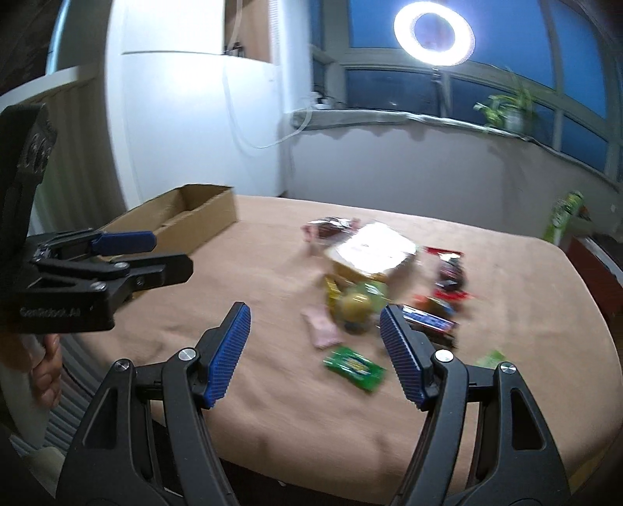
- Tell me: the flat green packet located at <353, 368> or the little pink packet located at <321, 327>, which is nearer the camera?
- the flat green packet
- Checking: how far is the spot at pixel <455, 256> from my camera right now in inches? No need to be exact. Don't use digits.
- ten inches
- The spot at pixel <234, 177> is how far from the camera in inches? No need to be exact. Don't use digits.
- twenty-six inches
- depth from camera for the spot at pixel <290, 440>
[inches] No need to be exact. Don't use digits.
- five inches
